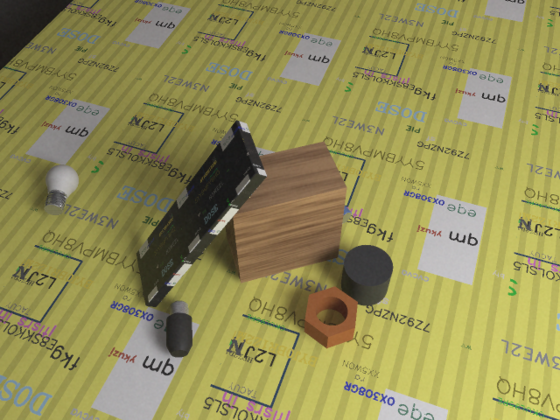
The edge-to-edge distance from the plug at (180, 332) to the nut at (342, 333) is 0.087 metres.
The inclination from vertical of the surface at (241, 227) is 0 deg.
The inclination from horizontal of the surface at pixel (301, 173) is 0 deg.
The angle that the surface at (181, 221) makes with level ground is 53 deg.
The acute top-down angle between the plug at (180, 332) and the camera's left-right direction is 84 deg.
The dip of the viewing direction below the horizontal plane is 52 deg.
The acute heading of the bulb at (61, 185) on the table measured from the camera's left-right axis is 90 deg.
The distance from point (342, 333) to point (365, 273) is 0.051 metres.
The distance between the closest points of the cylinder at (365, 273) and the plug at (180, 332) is 0.124 metres.
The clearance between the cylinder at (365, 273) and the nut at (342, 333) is 0.008 metres.
